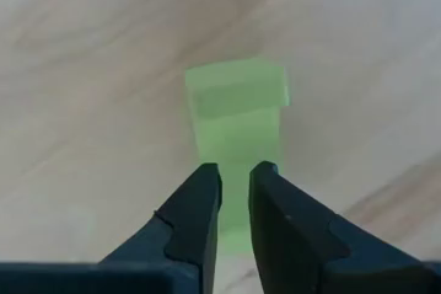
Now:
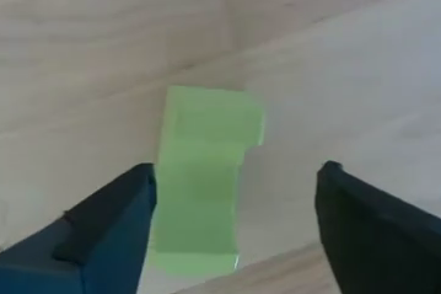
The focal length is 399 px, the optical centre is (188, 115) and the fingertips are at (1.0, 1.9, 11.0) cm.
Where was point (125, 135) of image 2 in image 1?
[162, 129]
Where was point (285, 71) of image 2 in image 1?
[297, 21]
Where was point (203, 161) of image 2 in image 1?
[238, 134]
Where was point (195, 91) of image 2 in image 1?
[213, 68]
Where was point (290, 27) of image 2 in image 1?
out of view
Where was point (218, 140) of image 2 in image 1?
[246, 109]
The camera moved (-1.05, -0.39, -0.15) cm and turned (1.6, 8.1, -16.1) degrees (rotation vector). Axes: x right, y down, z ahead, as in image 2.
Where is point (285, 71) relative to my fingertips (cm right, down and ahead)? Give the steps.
Match in image 1: (297, 21)
Lens distortion: small
Without the rotation = (297, 21) rotated by (-1.6, -8.1, 16.1) degrees = (258, 60)
Shift in x = 258 - 285 = -27 px
Pixels from centre = 258 - 188 = 70 px
Depth = (focal length × move right - pixels from centre × move ahead) / shift = (399 × (-1.05) - 70 × (-0.15)) / (-27) = (-418.95 - (-10.5)) / (-27) = -408.45 / (-27) = 15.1 cm
Right of the camera = (x - centre x) × depth / focal length = (285 - 188) × 15.1 / 399 = 3.7 cm
Down from the camera = (y - centre y) × depth / focal length = (71 - 115) × 15.1 / 399 = -1.7 cm
Offset = (right, down, depth) - fingertips = (3.7, -1.7, 15.1) - (1.0, 1.9, 11.0) = (2.7, -3.6, 4.1) cm
Would the fingertips close on that exact spot? no
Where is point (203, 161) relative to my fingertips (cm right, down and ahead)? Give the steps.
Match in image 1: (238, 134)
Lens distortion: small
Without the rotation = (238, 134) rotated by (-1.6, -8.1, 16.1) degrees = (173, 150)
Shift in x = 173 - 203 = -30 px
Pixels from centre = 173 - 188 = -15 px
Depth = (focal length × move right - pixels from centre × move ahead) / shift = (399 × (-1.05) - (-15) × (-0.15)) / (-30) = (-418.95 - 2.25) / (-30) = -421.2 / (-30) = 14.0 cm
Right of the camera = (x - centre x) × depth / focal length = (203 - 188) × 14.0 / 399 = 0.5 cm
Down from the camera = (y - centre y) × depth / focal length = (161 - 115) × 14.0 / 399 = 1.6 cm
Offset = (right, down, depth) - fingertips = (0.5, 1.6, 14.0) - (1.0, 1.9, 11.0) = (-0.5, -0.3, 3.0) cm
Would the fingertips close on that exact spot? no
